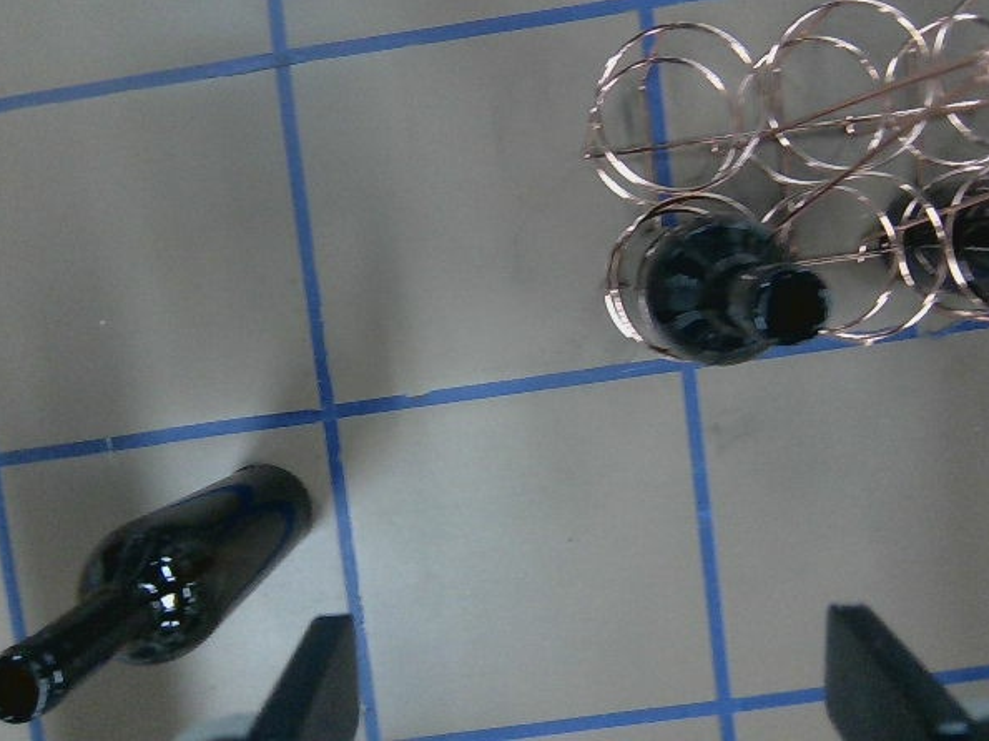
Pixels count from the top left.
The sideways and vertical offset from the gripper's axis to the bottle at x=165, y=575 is 18.3 centimetres to the left and 6.9 centimetres down.
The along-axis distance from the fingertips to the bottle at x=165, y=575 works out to 19.5 centimetres.
